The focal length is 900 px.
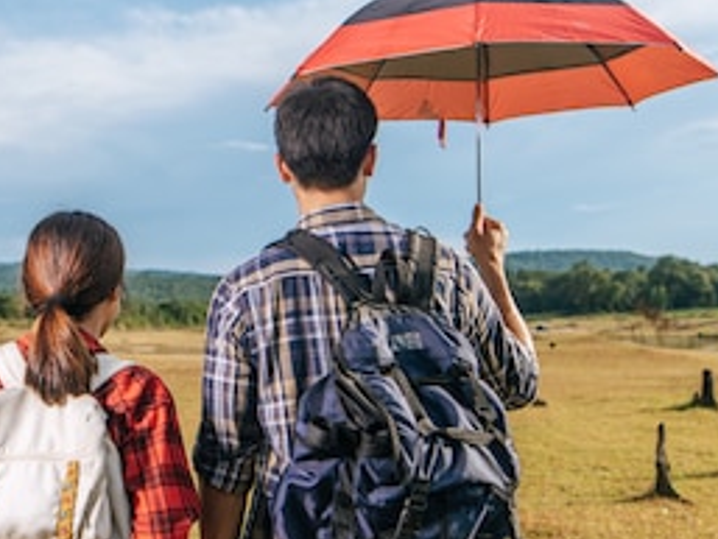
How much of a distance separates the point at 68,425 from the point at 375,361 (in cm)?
79

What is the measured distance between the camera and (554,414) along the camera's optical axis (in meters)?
22.3

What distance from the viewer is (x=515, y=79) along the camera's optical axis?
4672 millimetres

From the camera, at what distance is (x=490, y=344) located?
2714 millimetres

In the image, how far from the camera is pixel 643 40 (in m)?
3.59

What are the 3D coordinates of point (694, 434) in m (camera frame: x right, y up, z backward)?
(6.40, -3.22, -19.33)

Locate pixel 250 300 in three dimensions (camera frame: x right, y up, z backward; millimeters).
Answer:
(-297, -83, -2395)

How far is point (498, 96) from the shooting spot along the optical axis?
470cm

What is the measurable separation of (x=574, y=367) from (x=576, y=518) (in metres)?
29.3

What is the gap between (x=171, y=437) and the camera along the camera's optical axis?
2.40 meters

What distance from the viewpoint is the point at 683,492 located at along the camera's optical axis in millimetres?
13372

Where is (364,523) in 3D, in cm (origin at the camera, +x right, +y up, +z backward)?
(0, -60, -216)

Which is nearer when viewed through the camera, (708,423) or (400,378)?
(400,378)

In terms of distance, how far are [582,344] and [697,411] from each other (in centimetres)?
3273

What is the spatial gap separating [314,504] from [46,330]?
812mm

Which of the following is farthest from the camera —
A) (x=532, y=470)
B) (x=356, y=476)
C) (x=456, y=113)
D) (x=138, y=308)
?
(x=138, y=308)

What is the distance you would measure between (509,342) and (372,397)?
29.2 inches

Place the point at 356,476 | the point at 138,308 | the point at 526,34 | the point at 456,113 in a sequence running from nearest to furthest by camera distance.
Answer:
the point at 356,476 < the point at 526,34 < the point at 456,113 < the point at 138,308

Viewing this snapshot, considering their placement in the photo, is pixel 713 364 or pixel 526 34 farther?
pixel 713 364

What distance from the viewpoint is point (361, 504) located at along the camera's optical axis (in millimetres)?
2154

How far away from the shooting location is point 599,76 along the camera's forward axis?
471 cm

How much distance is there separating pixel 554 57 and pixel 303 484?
3.02 meters

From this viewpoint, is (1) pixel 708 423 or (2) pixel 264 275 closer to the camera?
(2) pixel 264 275
